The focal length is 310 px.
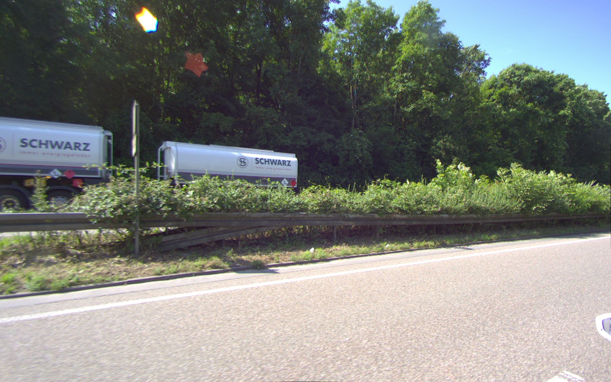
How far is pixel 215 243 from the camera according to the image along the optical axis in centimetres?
717

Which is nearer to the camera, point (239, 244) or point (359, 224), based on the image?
point (239, 244)

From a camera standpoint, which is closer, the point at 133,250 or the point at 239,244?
the point at 133,250

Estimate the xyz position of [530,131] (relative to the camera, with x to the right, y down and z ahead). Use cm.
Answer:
(3521, -933, 4966)

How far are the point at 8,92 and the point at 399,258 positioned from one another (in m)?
22.3

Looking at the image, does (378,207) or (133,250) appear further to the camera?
(378,207)

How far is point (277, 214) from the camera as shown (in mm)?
7470

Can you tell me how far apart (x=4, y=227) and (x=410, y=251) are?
26.5 feet

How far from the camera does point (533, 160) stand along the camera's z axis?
55124 millimetres

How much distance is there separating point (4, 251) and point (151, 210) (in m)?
2.40

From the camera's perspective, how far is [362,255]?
728cm

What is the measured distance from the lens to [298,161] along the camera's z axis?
630 inches

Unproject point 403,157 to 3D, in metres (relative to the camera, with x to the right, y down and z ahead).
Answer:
(10.13, -3.67, 33.34)

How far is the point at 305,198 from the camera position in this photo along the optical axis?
8.19m

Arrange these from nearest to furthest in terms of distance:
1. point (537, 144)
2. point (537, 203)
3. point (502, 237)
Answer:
point (502, 237), point (537, 203), point (537, 144)

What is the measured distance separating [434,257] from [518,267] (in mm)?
1609

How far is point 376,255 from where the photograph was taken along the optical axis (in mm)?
7370

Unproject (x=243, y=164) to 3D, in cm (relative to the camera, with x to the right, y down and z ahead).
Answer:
(-295, -129, 1441)

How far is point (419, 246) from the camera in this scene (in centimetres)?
848

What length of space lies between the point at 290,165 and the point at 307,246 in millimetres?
8692

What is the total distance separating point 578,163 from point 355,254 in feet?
234

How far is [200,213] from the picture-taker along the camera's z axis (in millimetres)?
6659

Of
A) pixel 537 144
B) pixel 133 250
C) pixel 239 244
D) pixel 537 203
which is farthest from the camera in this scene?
pixel 537 144
